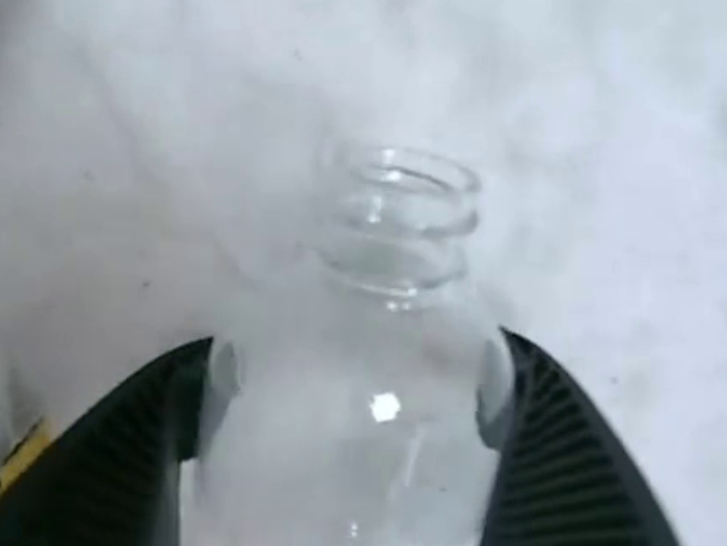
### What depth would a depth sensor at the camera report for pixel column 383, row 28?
From where the picture was taken, pixel column 383, row 28 is about 10.8 centimeters away.

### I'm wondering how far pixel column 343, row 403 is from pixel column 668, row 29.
The segment joining pixel column 668, row 29 and pixel column 343, row 403 has a length of 7.3 centimeters.

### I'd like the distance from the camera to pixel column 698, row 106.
Pixel column 698, row 106 sits 11.4 centimeters from the camera.

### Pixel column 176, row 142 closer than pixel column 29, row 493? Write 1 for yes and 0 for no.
0

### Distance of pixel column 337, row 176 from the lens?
The scene depth at pixel column 337, row 176 is 11.7 centimeters.

